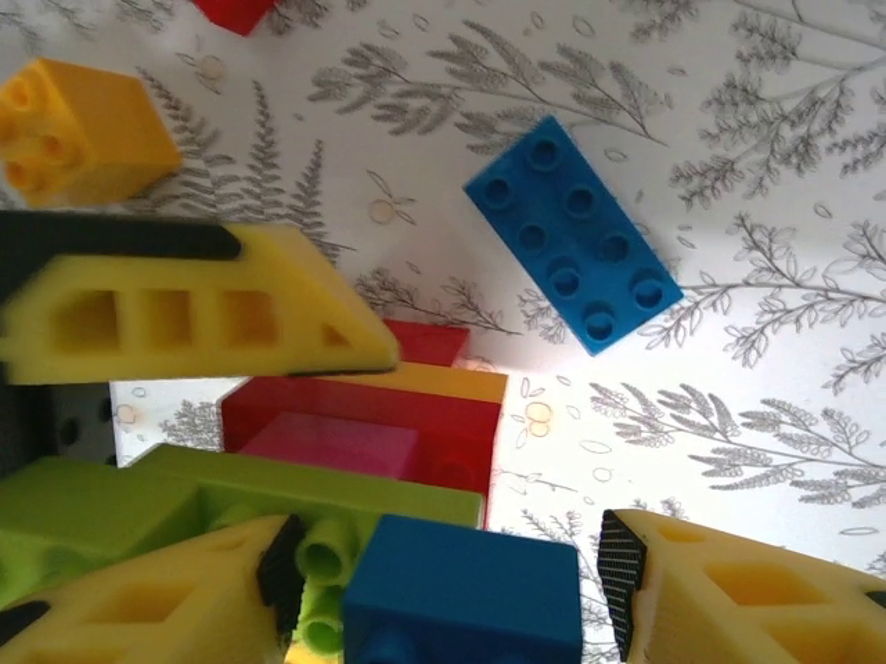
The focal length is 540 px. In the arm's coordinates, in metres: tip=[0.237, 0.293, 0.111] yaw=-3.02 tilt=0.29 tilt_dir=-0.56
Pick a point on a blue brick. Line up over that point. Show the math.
Blue brick: at (540, 194)
Going straight down, the gripper lands at: (479, 462)
Error right in the image ~ 0.009 m
Error up in the image ~ 0.057 m
Image right, in the arm's axes = (cos(yaw), sin(yaw)) = (cos(-3.02), sin(-3.02)) = (-0.993, -0.121)
Image up, in the arm's axes = (-sin(yaw), cos(yaw)) = (0.121, -0.993)
Move = error right * image right + error up * image up = 0.009 * (-0.993, -0.121) + 0.057 * (0.121, -0.993) = (-0.002, -0.058) m
Goal = tip + move = (0.237, 0.293) + (-0.002, -0.058) = (0.235, 0.235) m
Length of the move = sqrt((-0.002)**2 + (-0.058)**2) = 0.058 m
Lined up already (within 0.02 m)? 0.058 >= 0.02, so no
